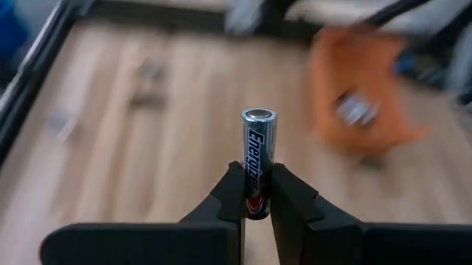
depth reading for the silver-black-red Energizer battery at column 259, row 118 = 4 in
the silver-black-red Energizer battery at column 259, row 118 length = 2 in
